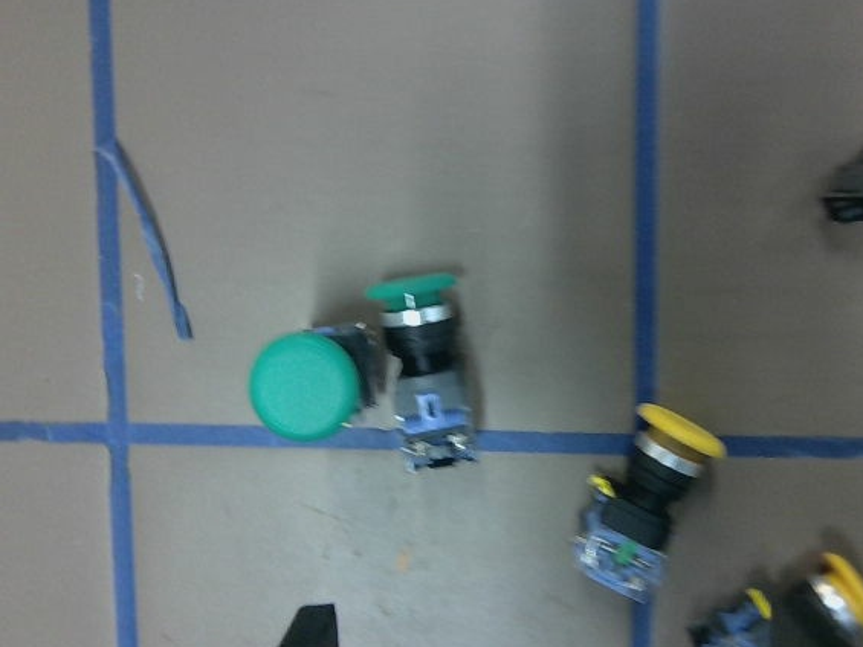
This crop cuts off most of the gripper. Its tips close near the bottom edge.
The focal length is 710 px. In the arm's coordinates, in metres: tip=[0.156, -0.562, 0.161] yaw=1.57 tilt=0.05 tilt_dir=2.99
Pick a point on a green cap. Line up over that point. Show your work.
Green cap: at (303, 376)
Going straight down, the gripper lands at: (520, 464)
Offset right in the image ≈ -0.077 m
Offset up in the image ≈ 0.050 m
Image right, in the arm's axes = (cos(yaw), sin(yaw)) = (cos(1.57), sin(1.57)) = (0.001, 1.000)
Image up, in the arm's axes = (-sin(yaw), cos(yaw)) = (-1.000, 0.001)
Move = offset right × image right + offset up × image up = -0.077 × (0.001, 1.000) + 0.050 × (-1.000, 0.001) = (-0.050, -0.077) m
New position = tip + move = (0.156, -0.562) + (-0.050, -0.077) = (0.106, -0.639) m
Distance to move = √((-0.050)² + (-0.077)²) = 0.092 m
Lined up to begin with (within 0.02 m)? 0.092 ≥ 0.02, so no
